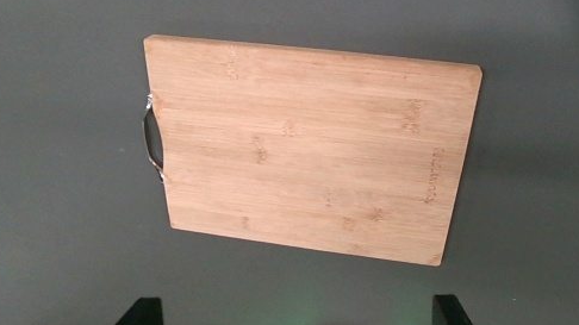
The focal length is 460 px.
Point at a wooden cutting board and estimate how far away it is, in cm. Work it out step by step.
Position in the image: (316, 149)
Endpoints: (159, 132), (461, 166)
Span in pixels = sqrt((461 - 159)^2 + (166 - 132)^2) = 304 px
Actual span ≈ 32.6 cm
Depth = focal length * actual span / span in pixels = 460 * 32.6 / 304 = 49.3 cm
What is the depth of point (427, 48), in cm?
43.4
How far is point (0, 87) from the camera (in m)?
0.529
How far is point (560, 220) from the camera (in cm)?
49.7
